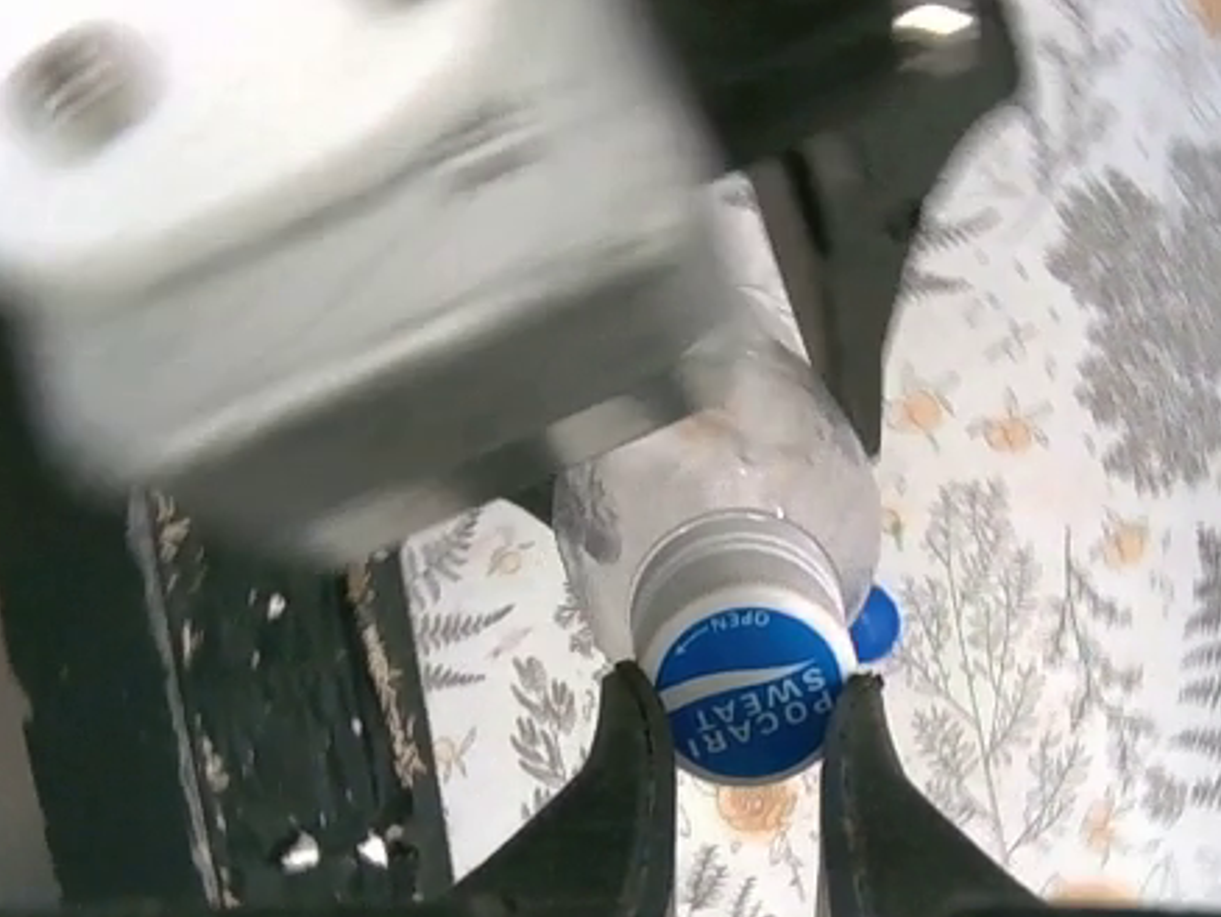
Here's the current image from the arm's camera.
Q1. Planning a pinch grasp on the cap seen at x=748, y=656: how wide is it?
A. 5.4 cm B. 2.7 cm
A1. B. 2.7 cm

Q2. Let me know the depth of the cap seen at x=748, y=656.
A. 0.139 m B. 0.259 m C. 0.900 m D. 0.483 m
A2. A. 0.139 m

